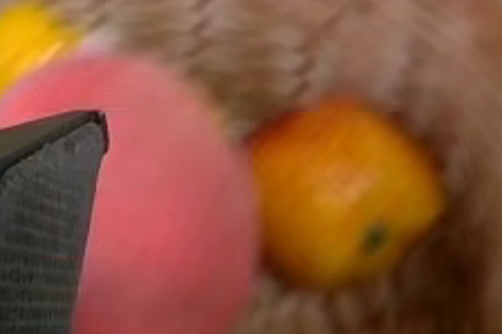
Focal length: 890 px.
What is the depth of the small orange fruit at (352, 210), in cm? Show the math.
Real size: about 4.8 cm
Edge pixels: (337, 102), (362, 281)
Size in pixels = sqrt((362 - 337)^2 + (281 - 102)^2) = 181 px
Distance from the camera = focal length * real size / size in pixels = 890 * 4.8 / 181 = 23.6 cm
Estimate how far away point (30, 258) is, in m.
0.081
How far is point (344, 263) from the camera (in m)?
0.226
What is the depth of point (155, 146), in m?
0.174
